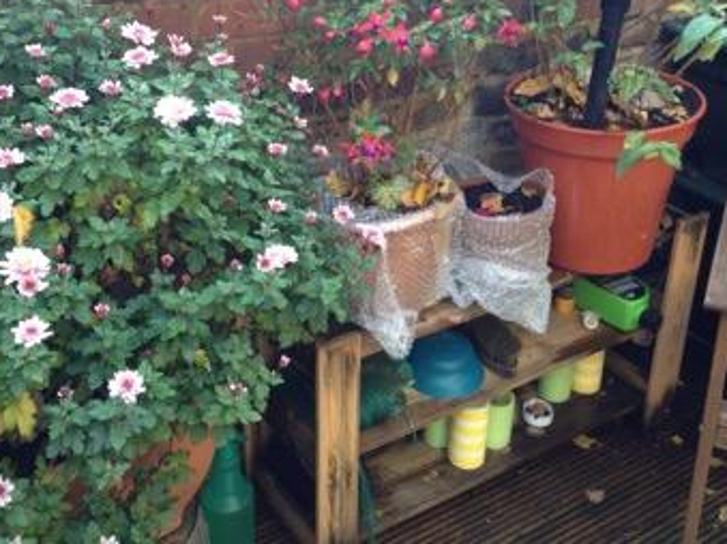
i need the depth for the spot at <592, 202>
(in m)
2.40
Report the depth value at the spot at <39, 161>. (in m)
1.85
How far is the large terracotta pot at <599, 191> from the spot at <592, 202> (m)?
0.02
